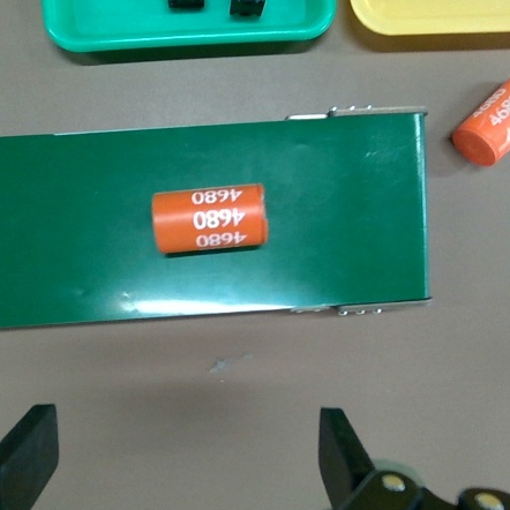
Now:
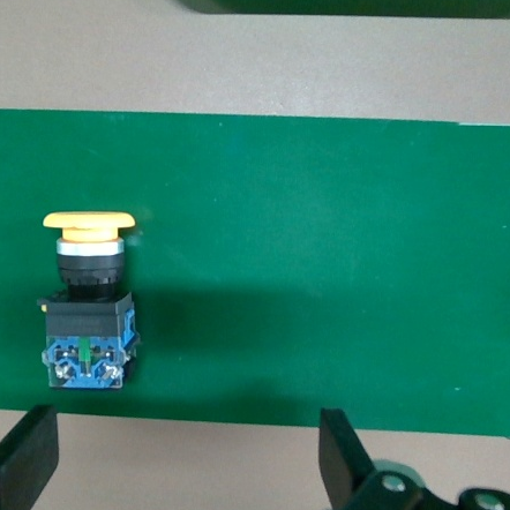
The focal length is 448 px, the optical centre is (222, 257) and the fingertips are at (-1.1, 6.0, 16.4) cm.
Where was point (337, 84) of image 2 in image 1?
[178, 104]
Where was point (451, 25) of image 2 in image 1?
[246, 61]
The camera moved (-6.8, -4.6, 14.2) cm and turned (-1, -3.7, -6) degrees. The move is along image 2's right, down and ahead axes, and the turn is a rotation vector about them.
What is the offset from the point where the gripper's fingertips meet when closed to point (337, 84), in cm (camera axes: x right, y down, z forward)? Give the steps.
Same point in image 1: (178, 104)
Lens distortion: small
Without the rotation = (178, 104) rotated by (1, 3.7, 6) degrees = (223, 93)
Shift in x = 223 - 337 = -114 px
Pixels from centre = 223 - 222 = 1 px
Depth = (focal length * move right - pixels from centre * move ahead) / shift = (448 * (-6.8) - 1 * 14.2) / (-114) = (-3046.4 - 14.2) / (-114) = -3060.6 / (-114) = 26.8 cm
Right of the camera = (x - centre x) * depth / focal length = (337 - 222) * 26.8 / 448 = 6.9 cm
Down from the camera = (y - centre y) * depth / focal length = (84 - 257) * 26.8 / 448 = -10.3 cm
Offset = (right, down, depth) - fingertips = (6.9, -10.3, 26.8) - (-1.1, 6.0, 16.4) = (8.0, -16.3, 10.4) cm
Would closing now pinch that exact spot? no
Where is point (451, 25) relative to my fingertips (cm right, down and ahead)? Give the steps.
Same point in image 1: (246, 61)
Lens distortion: small
Without the rotation = (246, 61) rotated by (1, 3.7, 6) degrees = (297, 55)
Shift in x = 297 - 451 = -154 px
Pixels from centre = 297 - 222 = 75 px
Depth = (focal length * move right - pixels from centre * move ahead) / shift = (448 * (-6.8) - 75 * 14.2) / (-154) = (-3046.4 - 1065) / (-154) = -4111.4 / (-154) = 26.7 cm
Right of the camera: about 13.8 cm
Down from the camera: about -14.0 cm
Offset = (right, down, depth) - fingertips = (13.8, -14.0, 26.7) - (-1.1, 6.0, 16.4) = (14.9, -20.0, 10.3) cm
Would closing now pinch that exact spot? no
